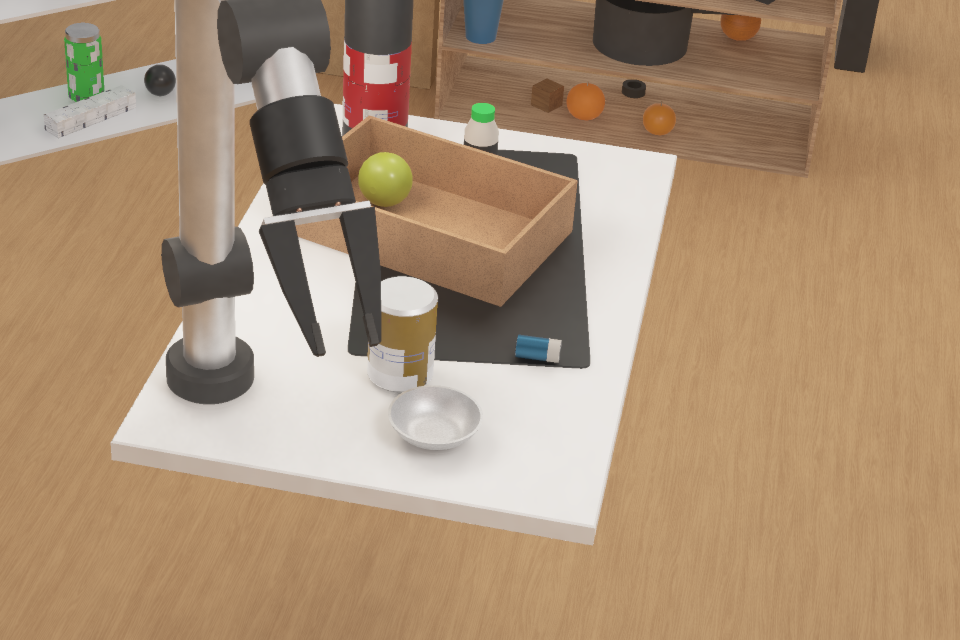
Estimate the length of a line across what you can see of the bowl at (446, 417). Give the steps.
Actual size ~ 10.0 cm
Edges: (389, 417), (482, 417)
Size in pixels = 482 - 389 = 93 px
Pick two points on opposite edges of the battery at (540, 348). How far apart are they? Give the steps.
Actual size ~ 5.1 cm
Edges: (515, 345), (560, 351)
Size in pixels = sqrt((560 - 515)**2 + (351 - 345)**2) = 45 px
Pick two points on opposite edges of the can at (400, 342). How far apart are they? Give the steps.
Actual size ~ 12.7 cm
Edges: (398, 391), (405, 277)
Size in pixels = sqrt((405 - 398)**2 + (391 - 277)**2) = 114 px
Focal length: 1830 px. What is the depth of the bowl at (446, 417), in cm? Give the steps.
Distance = focal length * actual size / size in pixels = 1830 * 10.0 / 93 = 196.8 cm
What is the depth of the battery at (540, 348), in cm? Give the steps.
Distance = focal length * actual size / size in pixels = 1830 * 5.1 / 45 = 207.4 cm
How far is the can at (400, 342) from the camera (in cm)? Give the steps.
Distance = focal length * actual size / size in pixels = 1830 * 12.7 / 114 = 203.9 cm
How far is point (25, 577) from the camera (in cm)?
261.1
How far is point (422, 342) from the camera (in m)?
1.99
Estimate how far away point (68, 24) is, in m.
4.04
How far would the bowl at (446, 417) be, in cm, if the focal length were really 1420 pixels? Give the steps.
Distance = focal length * actual size / size in pixels = 1420 * 10.0 / 93 = 152.7 cm
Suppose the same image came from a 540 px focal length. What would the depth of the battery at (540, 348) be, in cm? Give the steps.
Distance = focal length * actual size / size in pixels = 540 * 5.1 / 45 = 61.2 cm
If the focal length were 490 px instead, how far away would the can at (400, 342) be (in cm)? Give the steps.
Distance = focal length * actual size / size in pixels = 490 * 12.7 / 114 = 54.6 cm
